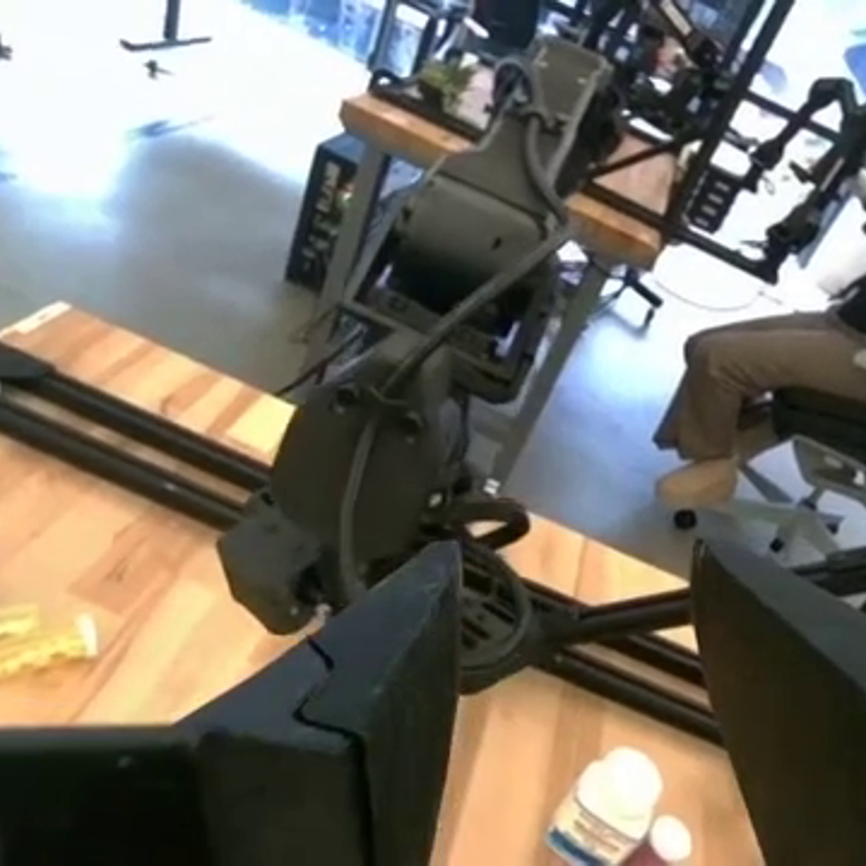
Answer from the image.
Prompt: To get the white cap seen at x=667, y=821 out of the picture by the longest sideways route, do I slide it left or right?
Response: left

Prompt: Sharing only one half of the picture, right or left, which half would mostly leave out the white cap seen at x=667, y=821?
Response: left

